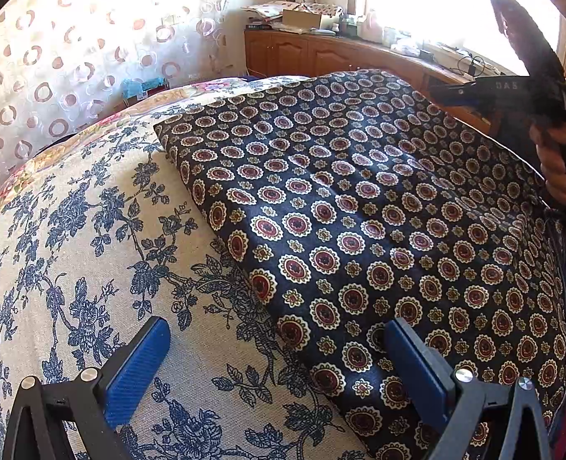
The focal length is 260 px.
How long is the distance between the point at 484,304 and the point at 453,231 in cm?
5.4

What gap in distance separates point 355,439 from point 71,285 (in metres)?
0.17

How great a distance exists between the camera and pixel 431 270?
122 mm

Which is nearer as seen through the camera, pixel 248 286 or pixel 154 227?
pixel 248 286

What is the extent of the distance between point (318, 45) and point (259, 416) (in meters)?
1.62

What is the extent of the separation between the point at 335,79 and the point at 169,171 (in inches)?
7.97

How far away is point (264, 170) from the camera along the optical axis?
0.16m

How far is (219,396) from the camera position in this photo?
0.09 metres

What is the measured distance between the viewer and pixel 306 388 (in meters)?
0.09

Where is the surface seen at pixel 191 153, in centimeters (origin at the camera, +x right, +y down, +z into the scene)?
(-6.4, -5.4, 16.6)

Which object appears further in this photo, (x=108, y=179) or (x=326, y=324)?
(x=108, y=179)

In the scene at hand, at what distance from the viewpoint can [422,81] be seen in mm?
889

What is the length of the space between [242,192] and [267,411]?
0.11 metres

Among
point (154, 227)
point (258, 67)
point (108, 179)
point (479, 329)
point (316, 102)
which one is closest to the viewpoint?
point (479, 329)

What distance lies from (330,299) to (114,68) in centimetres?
189.7

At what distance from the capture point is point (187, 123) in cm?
19.2

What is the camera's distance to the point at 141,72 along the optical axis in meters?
1.30

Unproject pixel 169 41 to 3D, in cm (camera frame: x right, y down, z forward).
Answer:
(-74.8, -130.9, 127.2)

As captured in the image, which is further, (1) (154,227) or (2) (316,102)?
(2) (316,102)

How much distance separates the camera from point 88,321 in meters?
0.10

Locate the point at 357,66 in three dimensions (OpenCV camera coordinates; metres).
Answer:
(0.391, -0.864, 1.105)

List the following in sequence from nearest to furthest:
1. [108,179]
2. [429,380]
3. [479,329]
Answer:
[429,380], [479,329], [108,179]

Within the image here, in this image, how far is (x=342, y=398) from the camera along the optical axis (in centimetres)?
8.2
